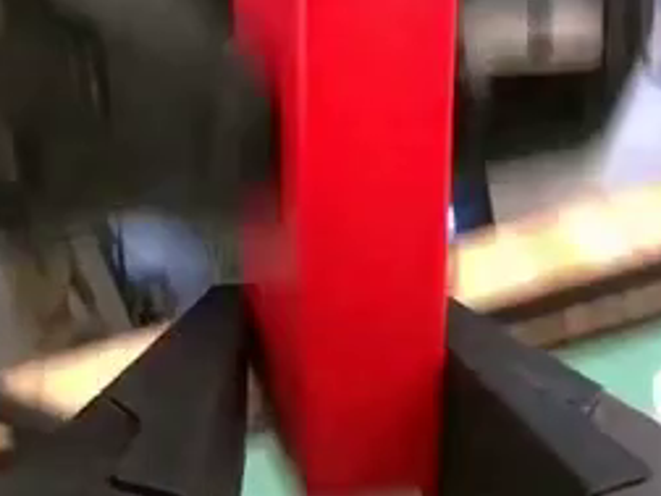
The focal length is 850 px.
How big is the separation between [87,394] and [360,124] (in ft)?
2.229

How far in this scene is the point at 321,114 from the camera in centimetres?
7.9

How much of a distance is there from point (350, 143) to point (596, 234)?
66.5 centimetres

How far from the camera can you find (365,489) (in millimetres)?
91

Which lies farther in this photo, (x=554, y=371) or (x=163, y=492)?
(x=554, y=371)

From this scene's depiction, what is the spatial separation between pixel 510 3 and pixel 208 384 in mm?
122

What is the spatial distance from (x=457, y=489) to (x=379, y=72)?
4.2 cm

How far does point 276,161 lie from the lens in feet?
0.293

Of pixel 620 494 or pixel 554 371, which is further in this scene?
pixel 554 371

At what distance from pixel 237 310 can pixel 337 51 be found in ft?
0.109

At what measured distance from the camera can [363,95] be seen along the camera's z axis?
7.9 centimetres

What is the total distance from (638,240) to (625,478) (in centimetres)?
65.9

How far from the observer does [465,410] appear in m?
0.084

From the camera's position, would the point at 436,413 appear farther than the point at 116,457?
Yes

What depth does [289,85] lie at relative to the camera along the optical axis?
0.080 meters

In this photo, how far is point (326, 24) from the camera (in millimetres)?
76

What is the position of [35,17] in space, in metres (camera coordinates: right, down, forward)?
(-0.046, -0.036, 0.127)

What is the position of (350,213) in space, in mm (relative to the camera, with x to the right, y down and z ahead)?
(2, -3, 82)

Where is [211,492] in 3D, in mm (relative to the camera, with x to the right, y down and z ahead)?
(-10, 19, 68)

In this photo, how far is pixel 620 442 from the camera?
6.9 centimetres

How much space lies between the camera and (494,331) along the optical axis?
93mm
